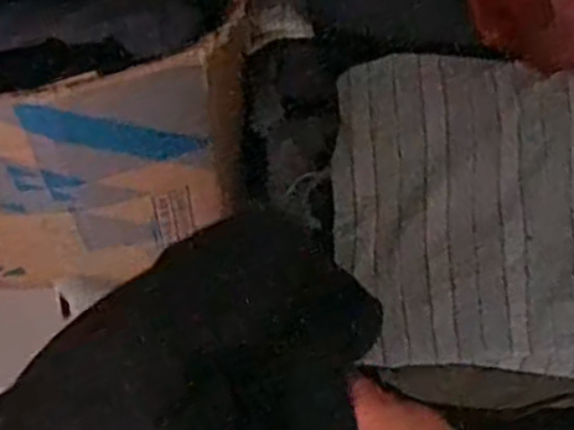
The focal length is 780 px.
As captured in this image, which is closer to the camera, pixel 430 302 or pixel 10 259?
pixel 430 302

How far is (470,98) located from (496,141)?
0.040 meters

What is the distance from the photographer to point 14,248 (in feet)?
2.237

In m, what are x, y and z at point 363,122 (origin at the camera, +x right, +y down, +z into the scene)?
(0.062, -0.074, 0.628)

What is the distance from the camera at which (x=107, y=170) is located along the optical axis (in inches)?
23.34

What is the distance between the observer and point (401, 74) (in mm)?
636

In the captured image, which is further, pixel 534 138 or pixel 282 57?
pixel 282 57

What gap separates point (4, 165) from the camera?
56.2cm

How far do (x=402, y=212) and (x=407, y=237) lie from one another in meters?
0.020

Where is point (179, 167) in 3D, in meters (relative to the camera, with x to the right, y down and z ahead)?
(-0.085, -0.037, 0.618)

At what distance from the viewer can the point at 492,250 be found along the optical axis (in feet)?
1.996

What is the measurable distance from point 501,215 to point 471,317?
0.084 m

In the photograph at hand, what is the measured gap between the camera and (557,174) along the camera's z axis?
615 mm

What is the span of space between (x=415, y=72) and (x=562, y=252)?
0.184 meters

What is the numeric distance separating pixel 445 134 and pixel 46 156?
303mm

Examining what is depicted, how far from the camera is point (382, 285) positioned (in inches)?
23.84

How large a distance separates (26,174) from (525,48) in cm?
39.6

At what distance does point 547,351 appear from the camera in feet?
1.985

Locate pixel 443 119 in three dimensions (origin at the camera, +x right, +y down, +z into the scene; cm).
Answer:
(12.4, -7.5, 62.2)

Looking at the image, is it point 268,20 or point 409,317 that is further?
point 268,20

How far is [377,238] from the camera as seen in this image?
2.007 ft
